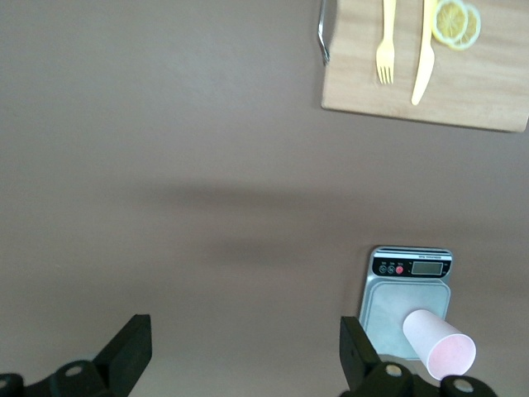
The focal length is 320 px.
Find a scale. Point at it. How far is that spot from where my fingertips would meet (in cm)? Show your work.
Where the fingertips would meet: pixel (246, 323), depth ≈ 16.4 cm
Scale: pixel (407, 281), depth ≈ 51.2 cm
Ahead = object depth - fingertip depth = 51.2 - 16.4 = 34.8 cm
Right of the fingertips ≈ 23.5 cm
Down from the fingertips ≈ 6.5 cm
Distance = sqrt(ahead^2 + right^2 + down^2) = sqrt(34.8^2 + 23.5^2 + 6.5^2) = 42.5 cm
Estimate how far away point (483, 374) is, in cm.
61.8
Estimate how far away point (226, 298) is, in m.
0.514
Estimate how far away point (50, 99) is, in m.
0.417
